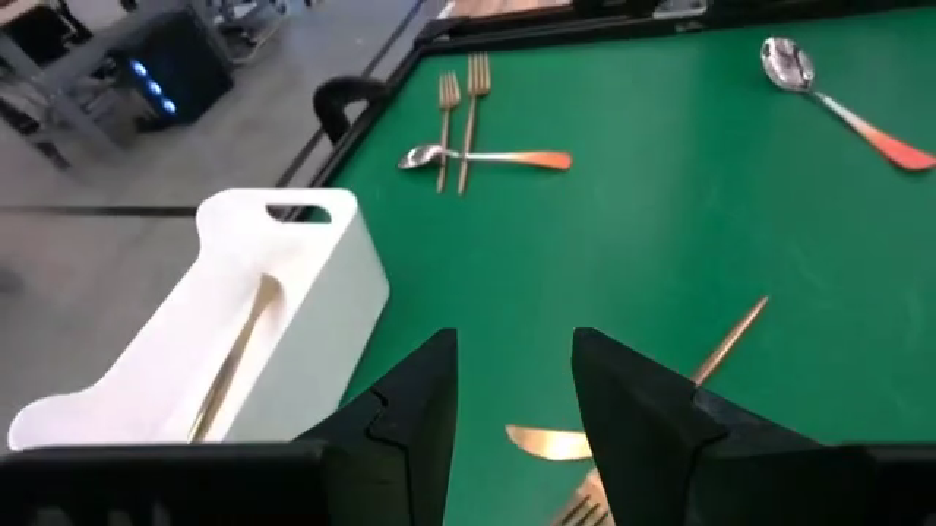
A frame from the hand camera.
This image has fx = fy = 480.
The white tray at (138, 408) closer than 20 cm to the fingertips? (yes/no)
no
Where is the spoon at (784, 59) left-right relative to the gripper fingers, and how far? Roughly is fine.
25 cm to the right
how far forward must the claw go to be level with the spoon at (784, 59)
Roughly is fine.
approximately 34 cm
In the wrist camera's image, what's the vertical gap between the spoon at (784, 59) and the gripper's pointing direction? Roughly is fine.
9 cm up
